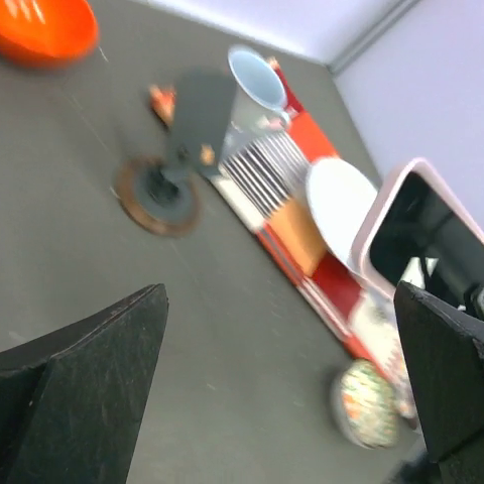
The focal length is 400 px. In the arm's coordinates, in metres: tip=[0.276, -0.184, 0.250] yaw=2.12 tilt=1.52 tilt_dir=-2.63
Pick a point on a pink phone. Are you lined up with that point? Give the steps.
Pink phone: at (417, 237)
Where the gripper would land if lowered vertically: (83, 408)
Gap right in the image ≈ 0.102 m
Gap up in the image ≈ 0.071 m
Image right, in the arm's axes = (cos(yaw), sin(yaw)) = (cos(2.12), sin(2.12)) = (-0.522, 0.853)
Image up, in the arm's axes = (-sin(yaw), cos(yaw)) = (-0.853, -0.522)
Move = gap right × image right + gap up × image up = 0.102 × (-0.522, 0.853) + 0.071 × (-0.853, -0.522) = (-0.114, 0.050) m
Target = tip + move = (0.276, -0.184) + (-0.114, 0.050) = (0.162, -0.134) m
Distance to move = √((-0.114)² + 0.050²) = 0.124 m
Lined up (within 0.02 m)? 0.124 ≥ 0.02, so no
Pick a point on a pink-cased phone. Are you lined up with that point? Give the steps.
Pink-cased phone: at (419, 165)
Where the gripper would land if lowered vertically: (83, 408)
Gap right in the image ≈ 0.079 m
Gap up in the image ≈ 0.098 m
Image right, in the arm's axes = (cos(yaw), sin(yaw)) = (cos(2.12), sin(2.12)) = (-0.522, 0.853)
Image up, in the arm's axes = (-sin(yaw), cos(yaw)) = (-0.853, -0.522)
Move = gap right × image right + gap up × image up = 0.079 × (-0.522, 0.853) + 0.098 × (-0.853, -0.522) = (-0.125, 0.016) m
Target = tip + move = (0.276, -0.184) + (-0.125, 0.016) = (0.151, -0.168) m
Distance to move = √((-0.125)² + 0.016²) = 0.126 m
Lined up (within 0.02 m)? 0.126 ≥ 0.02, so no
